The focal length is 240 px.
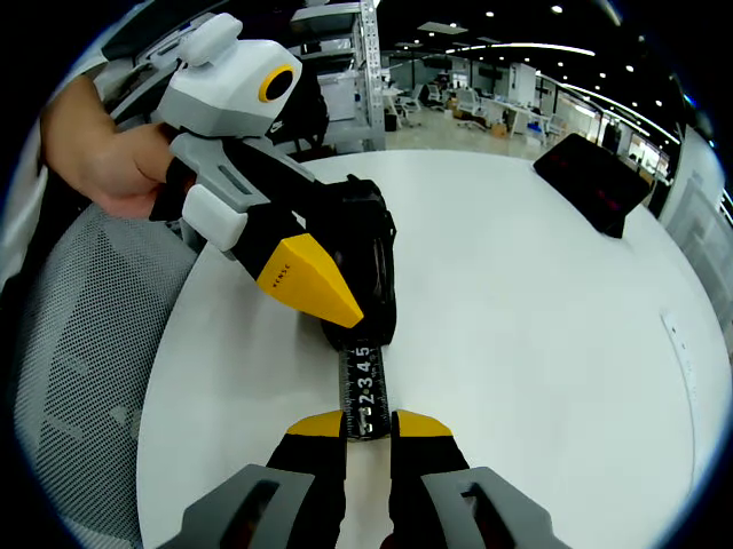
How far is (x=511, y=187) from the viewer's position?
30.3 cm

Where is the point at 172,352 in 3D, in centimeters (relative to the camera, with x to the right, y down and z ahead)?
(-17.4, 5.4, 15.7)

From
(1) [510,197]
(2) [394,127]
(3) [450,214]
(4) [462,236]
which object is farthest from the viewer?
(2) [394,127]

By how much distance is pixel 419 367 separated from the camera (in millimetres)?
145

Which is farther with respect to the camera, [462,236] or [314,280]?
[462,236]

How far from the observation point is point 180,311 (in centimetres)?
18.7

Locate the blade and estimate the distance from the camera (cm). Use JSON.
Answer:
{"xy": [363, 382], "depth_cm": 11.8}

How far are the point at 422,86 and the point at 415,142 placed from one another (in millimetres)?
2500

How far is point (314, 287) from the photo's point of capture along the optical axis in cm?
10.0

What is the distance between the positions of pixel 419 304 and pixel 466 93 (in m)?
5.12

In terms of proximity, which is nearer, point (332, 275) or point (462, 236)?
point (332, 275)

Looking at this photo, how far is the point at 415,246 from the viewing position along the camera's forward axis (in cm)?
21.8

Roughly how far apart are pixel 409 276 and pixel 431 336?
0.189 feet

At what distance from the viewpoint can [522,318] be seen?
0.528 ft

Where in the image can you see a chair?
[80, 342]

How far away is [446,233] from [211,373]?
0.796 ft

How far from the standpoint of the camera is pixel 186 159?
0.263ft

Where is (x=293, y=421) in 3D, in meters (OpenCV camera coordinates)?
(-0.046, 0.078, 0.126)

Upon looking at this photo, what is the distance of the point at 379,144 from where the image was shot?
31.11 inches
